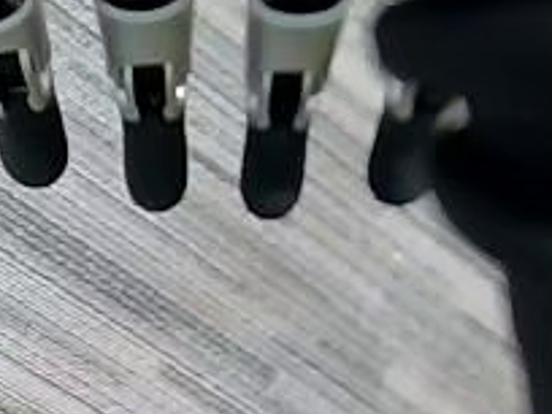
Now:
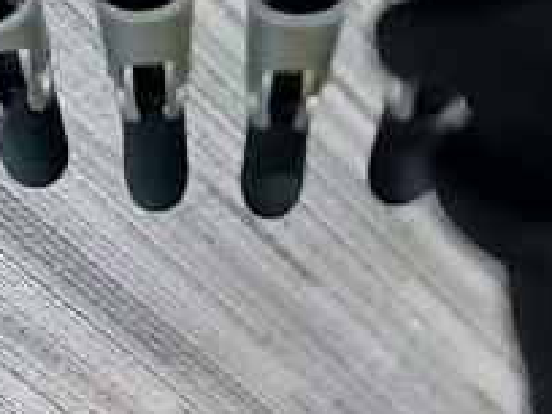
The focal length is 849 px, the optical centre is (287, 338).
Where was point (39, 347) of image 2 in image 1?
[8, 315]
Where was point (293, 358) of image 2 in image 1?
[274, 304]
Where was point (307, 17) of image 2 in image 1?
on the gripper
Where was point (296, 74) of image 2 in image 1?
on the gripper
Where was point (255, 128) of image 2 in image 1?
on the gripper
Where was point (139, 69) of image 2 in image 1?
on the gripper
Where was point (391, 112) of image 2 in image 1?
on the gripper
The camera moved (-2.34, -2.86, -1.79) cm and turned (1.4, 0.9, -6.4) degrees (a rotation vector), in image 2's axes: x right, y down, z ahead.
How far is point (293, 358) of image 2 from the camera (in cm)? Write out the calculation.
In image 1: (274, 304)
Lens distortion: small
With the camera's turn undone = (274, 304) rotated by (-1.4, -0.9, 6.4) degrees = (263, 323)
Disparity in y = 323 - 358 = -35 px
Pixels from centre = 323 - 338 = -15 px
Depth = (focal length × move down - pixels from centre × move ahead) / disparity = (849 × (-2.86) - (-15) × (-1.79)) / (-35) = (-2428.14 - 26.85) / (-35) = -2454.99 / (-35) = 70.1 cm
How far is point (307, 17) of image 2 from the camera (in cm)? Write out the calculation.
In image 1: it moves with the camera, so can't triangulate
Estimated depth ≈ 12.7 cm
